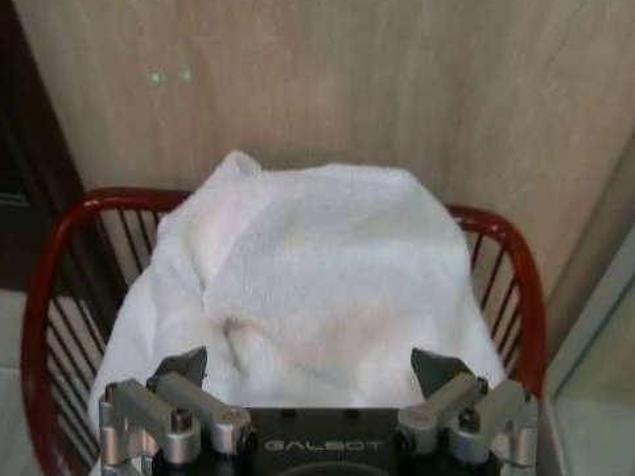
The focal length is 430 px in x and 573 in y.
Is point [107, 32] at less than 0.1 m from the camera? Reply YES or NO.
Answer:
NO
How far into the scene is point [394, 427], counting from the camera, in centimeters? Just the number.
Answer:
13.1
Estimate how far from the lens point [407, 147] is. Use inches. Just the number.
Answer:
12.7
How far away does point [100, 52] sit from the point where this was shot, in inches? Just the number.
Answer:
11.6
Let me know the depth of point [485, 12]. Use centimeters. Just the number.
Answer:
25.8
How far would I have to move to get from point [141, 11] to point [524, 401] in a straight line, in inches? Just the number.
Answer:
10.8
